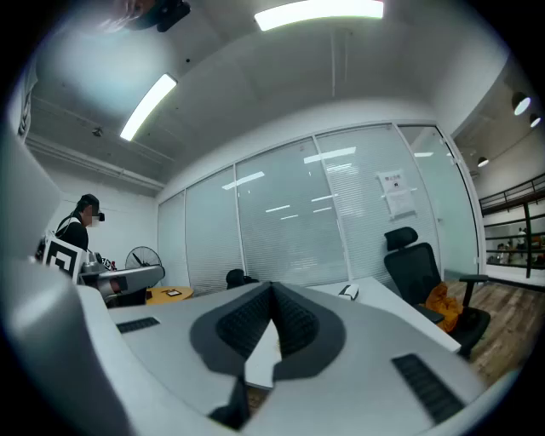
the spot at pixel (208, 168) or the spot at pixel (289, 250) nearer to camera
spot at pixel (289, 250)

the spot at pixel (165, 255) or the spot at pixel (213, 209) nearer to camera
spot at pixel (213, 209)

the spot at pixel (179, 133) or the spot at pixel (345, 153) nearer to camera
spot at pixel (345, 153)

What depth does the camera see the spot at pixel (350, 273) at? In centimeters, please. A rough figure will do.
104

